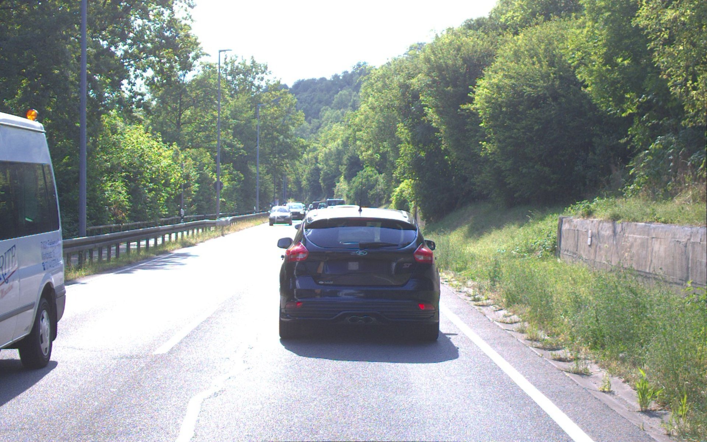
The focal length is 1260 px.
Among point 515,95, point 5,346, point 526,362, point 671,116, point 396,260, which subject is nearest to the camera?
point 5,346

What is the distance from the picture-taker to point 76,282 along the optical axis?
12.3m

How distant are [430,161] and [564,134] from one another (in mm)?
20704

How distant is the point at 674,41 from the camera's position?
76.6ft

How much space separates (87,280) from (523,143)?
28086mm

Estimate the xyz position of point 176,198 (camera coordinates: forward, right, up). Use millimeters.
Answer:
(65243, -9035, 919)

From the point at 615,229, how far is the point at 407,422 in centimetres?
1394

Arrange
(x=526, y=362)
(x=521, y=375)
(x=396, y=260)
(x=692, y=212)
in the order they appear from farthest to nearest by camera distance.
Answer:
(x=692, y=212), (x=396, y=260), (x=526, y=362), (x=521, y=375)

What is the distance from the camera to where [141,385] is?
34.1 ft

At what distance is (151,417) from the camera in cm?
879

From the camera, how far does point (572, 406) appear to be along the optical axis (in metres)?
9.53

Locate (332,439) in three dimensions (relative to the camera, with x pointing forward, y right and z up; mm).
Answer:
(7926, -117, -1394)

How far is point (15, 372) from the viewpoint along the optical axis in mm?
10069

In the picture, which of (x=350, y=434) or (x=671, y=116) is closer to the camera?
(x=350, y=434)

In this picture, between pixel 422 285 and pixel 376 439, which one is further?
pixel 422 285

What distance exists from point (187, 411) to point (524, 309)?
930 centimetres

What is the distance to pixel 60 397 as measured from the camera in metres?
9.77

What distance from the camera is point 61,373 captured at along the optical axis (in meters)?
11.4

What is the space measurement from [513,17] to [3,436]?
42.9 m

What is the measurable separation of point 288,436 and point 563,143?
30393mm

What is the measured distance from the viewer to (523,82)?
126ft

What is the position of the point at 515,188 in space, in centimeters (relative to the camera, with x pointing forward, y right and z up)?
(4485, 584, 99)

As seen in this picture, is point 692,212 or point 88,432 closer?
point 88,432
